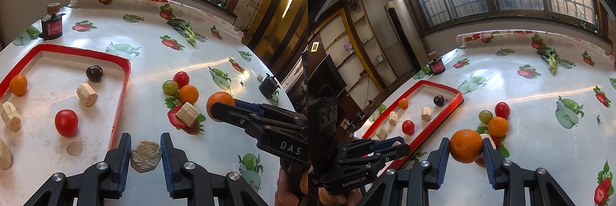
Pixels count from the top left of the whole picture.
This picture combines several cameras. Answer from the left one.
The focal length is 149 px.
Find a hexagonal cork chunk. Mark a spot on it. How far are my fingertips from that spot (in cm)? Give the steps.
Where the fingertips would meet: pixel (144, 138), depth: about 13.1 cm
Hexagonal cork chunk: pixel (145, 156), depth: about 11.1 cm
Forward = object depth - fingertip depth = 11.1 - 13.1 = -2.0 cm
Right of the fingertips: about 0.1 cm
Down from the fingertips: about 1.0 cm
Distance = sqrt(forward^2 + right^2 + down^2) = sqrt((-2.0)^2 + 0.1^2 + 1.0^2) = 2.2 cm
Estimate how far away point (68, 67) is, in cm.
25.2
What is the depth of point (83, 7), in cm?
48.6
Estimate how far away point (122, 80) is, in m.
0.27
